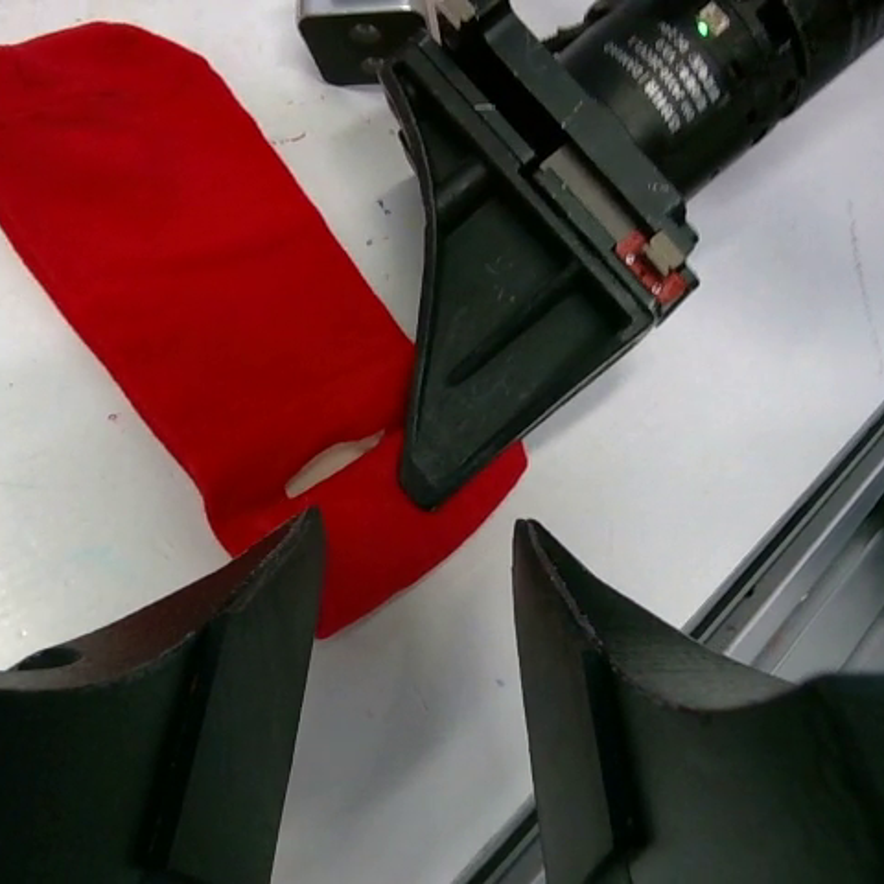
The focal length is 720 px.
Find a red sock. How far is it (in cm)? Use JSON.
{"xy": [139, 192], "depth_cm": 20.9}
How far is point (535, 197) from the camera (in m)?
0.186
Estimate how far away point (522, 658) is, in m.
0.131
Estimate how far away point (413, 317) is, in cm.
24.5
